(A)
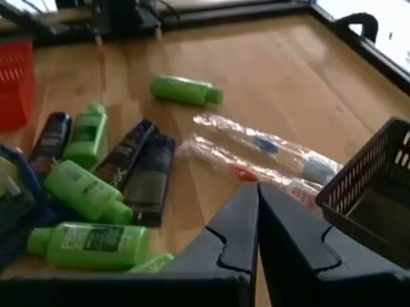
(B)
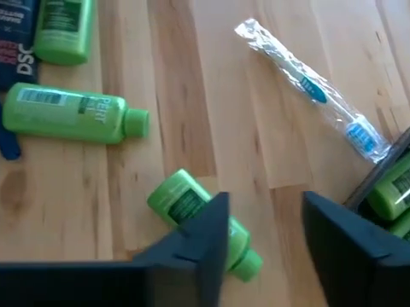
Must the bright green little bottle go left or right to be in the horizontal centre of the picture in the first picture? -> right
